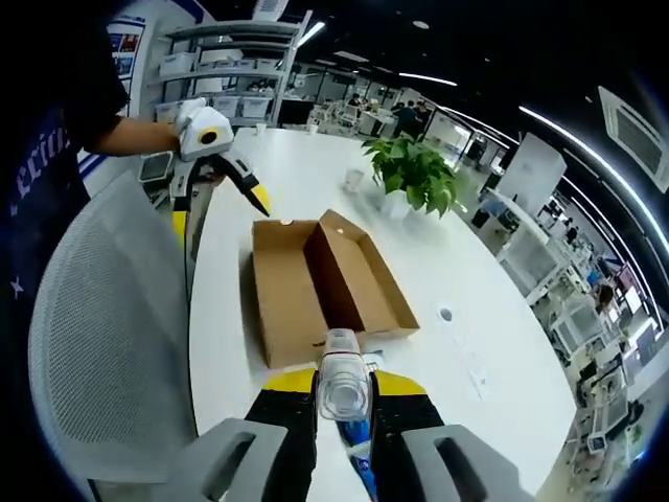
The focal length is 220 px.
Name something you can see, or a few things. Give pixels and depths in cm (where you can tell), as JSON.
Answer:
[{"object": "clear bottle", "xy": [342, 382]}, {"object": "green plant", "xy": [414, 177], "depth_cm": 65.0}]

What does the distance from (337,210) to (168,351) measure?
0.63 meters

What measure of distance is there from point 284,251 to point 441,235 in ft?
2.14

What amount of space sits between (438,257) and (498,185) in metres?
5.12

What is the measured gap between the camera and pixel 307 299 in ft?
1.48

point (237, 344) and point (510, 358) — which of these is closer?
point (237, 344)

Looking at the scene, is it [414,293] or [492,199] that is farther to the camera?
[492,199]

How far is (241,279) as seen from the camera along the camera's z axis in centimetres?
43.3

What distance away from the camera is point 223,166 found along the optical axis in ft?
0.86

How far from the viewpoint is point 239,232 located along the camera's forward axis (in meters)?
0.53

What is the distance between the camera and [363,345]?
16.42 inches

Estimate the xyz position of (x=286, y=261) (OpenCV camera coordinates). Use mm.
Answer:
(-136, -15, 505)

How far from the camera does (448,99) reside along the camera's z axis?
419.6cm

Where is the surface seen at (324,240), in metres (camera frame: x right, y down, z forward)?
(-0.044, -0.061, 0.470)

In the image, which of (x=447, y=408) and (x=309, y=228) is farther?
(x=309, y=228)

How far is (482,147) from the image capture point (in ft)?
14.70

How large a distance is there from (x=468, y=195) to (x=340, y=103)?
3973mm

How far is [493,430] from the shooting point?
0.33 meters
